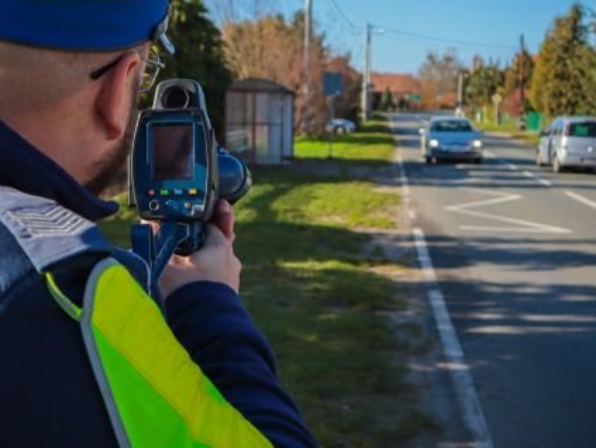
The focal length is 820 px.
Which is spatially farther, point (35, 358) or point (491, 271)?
point (491, 271)

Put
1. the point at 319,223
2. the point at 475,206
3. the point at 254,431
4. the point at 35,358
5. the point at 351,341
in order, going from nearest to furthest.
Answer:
the point at 35,358
the point at 254,431
the point at 351,341
the point at 319,223
the point at 475,206

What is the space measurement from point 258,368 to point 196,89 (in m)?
0.53

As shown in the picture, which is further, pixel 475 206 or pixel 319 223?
pixel 475 206

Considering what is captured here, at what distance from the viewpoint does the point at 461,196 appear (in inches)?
687

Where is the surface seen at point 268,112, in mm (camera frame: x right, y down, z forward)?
(-843, -3175, 23037)

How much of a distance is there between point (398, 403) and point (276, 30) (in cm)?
2839

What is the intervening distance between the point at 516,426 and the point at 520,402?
42 centimetres

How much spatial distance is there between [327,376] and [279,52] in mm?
26556

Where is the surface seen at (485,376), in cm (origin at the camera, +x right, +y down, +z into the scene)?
(128, 105, 587)

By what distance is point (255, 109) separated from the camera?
22.9 metres

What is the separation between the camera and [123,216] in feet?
44.3

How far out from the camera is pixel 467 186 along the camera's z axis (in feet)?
64.2

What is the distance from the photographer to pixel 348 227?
12694 millimetres

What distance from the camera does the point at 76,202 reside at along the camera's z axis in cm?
118

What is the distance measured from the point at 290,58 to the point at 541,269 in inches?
904

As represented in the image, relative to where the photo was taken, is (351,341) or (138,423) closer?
(138,423)

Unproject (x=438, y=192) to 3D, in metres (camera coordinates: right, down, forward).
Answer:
(3.05, -0.71, 18.25)

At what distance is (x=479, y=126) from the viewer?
78.5m

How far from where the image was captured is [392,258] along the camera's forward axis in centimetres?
1027

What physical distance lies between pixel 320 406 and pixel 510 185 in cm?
1582

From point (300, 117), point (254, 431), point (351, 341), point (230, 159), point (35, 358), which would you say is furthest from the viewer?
point (300, 117)

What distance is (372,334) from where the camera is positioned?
6.71 metres
